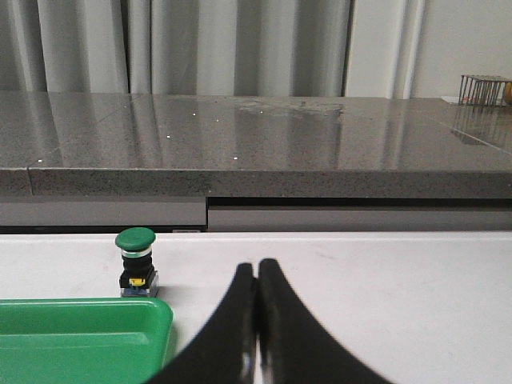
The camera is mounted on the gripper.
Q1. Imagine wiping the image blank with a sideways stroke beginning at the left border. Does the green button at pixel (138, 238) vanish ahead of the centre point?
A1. Yes

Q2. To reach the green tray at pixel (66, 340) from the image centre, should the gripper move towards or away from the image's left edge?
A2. Towards

